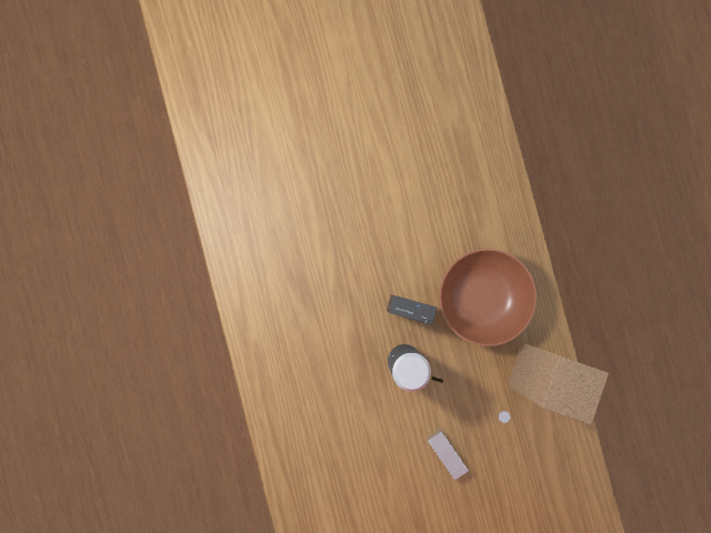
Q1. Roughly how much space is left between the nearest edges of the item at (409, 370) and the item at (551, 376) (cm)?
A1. 14.0

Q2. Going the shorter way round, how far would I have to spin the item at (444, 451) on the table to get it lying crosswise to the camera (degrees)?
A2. 55

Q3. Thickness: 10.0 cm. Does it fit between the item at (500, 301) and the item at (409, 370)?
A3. no

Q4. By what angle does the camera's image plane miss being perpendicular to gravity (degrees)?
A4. 2

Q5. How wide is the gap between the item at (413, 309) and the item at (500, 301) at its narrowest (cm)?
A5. 1.0

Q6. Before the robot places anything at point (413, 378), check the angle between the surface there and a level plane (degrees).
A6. 0

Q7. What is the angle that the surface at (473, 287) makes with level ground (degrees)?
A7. 0

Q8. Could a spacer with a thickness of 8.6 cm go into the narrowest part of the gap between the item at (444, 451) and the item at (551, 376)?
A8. yes

